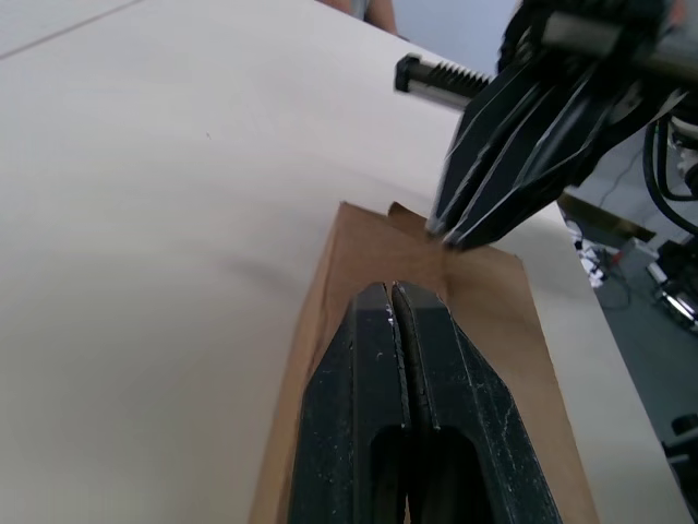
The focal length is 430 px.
Could you estimate how far the point at [500, 128] is from the camera in cm? Answer: 11.0 cm
Please tell me whether the point at [635, 97] or the point at [409, 326] is farther from the camera. Answer: the point at [635, 97]
What's the 3D distance the point at [635, 97] to the point at [409, 326] in cm? Answer: 11.2 cm
Distance from camera: which is greater, the point at [485, 233] or the point at [257, 265]? Answer: the point at [257, 265]
